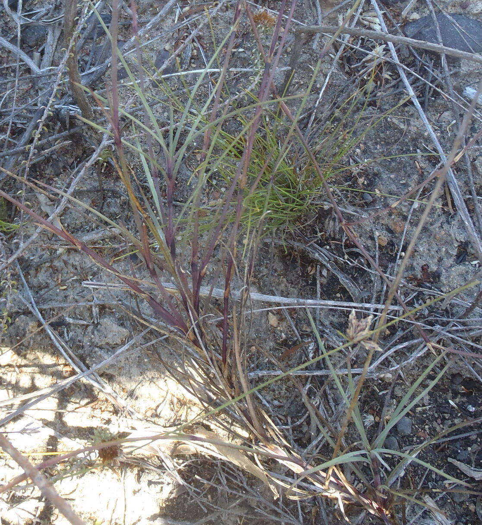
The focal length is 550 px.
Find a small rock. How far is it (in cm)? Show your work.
Pixel: (109, 333)
Endpoints: (92, 333), (128, 333)
Apparent size = 128 − 92 = 36 px
Physical size ≈ 2.3 cm
Depth = focal length × physical size / apparent size = 550 × 2.3 / 36 = 35.1 cm
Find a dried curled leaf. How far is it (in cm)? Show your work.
Pixel: (195, 447)
Endpoints: (130, 434), (274, 486)
Apparent size = √((274 − 130)² + (486 − 434)²) = 153 px
Physical size ≈ 8.3 cm
Depth = focal length × physical size / apparent size = 550 × 8.3 / 153 = 29.8 cm
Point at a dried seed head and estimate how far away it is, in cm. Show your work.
Pixel: (108, 450)
Endpoints: (99, 428), (114, 462)
Apparent size = √((114 − 99)² + (462 − 428)²) = 37 px
Physical size ≈ 2.1 cm
Depth = focal length × physical size / apparent size = 550 × 2.1 / 37 = 31.2 cm
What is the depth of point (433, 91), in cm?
37.5
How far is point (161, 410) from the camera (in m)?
0.331
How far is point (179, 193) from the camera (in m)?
0.368
